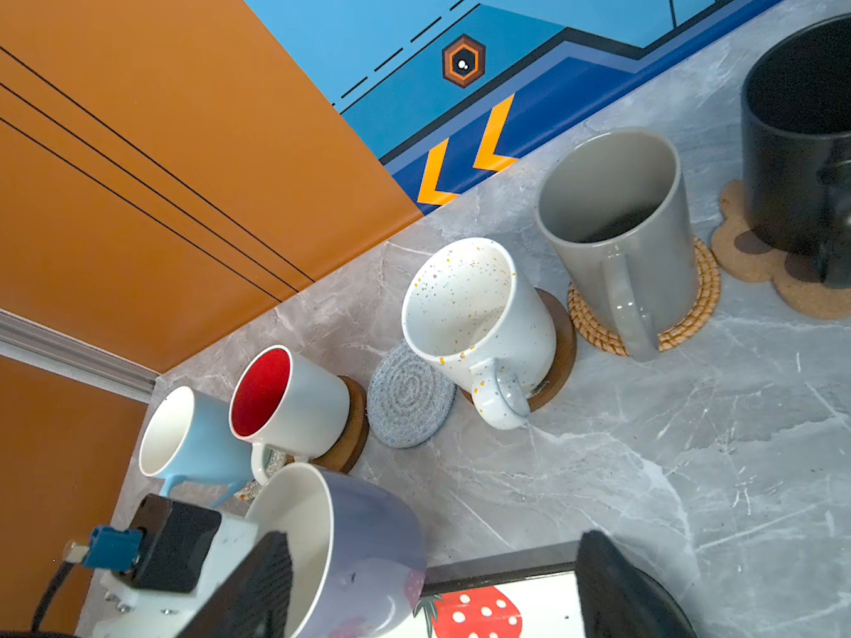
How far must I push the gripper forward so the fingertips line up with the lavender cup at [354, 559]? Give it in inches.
3.1 inches
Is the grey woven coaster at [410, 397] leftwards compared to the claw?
yes
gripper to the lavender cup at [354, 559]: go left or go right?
left
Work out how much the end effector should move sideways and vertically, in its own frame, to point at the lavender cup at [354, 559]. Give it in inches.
left by 1.7 inches, down by 4.6 inches
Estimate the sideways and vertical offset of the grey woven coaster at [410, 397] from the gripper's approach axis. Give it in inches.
left by 0.9 inches, down by 6.3 inches
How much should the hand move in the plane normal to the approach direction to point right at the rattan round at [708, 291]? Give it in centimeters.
right by 19.2 centimeters, down by 3.3 centimeters
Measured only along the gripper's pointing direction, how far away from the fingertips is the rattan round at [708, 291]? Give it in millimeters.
206 millimeters
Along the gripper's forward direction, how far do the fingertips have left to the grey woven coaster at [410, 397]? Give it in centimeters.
26.3 centimeters
